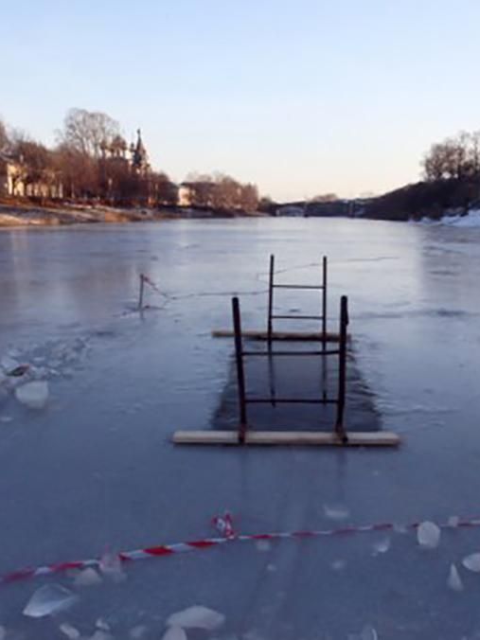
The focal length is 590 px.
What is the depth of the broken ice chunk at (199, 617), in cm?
251.6
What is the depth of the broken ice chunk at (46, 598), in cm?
263.9
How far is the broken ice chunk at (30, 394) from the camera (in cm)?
521.5
